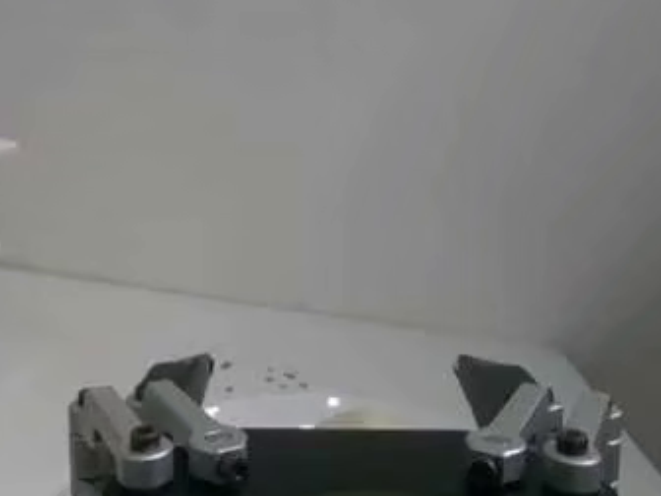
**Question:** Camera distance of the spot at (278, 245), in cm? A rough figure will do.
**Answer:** Approx. 68 cm.

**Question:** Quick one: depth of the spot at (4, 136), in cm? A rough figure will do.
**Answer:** Approx. 66 cm.

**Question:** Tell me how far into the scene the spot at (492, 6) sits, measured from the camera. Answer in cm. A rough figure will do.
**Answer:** Approx. 61 cm.

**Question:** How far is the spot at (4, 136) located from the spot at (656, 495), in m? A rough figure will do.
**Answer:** Approx. 0.66 m.

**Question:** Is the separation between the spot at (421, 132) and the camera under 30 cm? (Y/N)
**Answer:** N.

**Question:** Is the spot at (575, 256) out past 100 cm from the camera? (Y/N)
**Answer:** N.

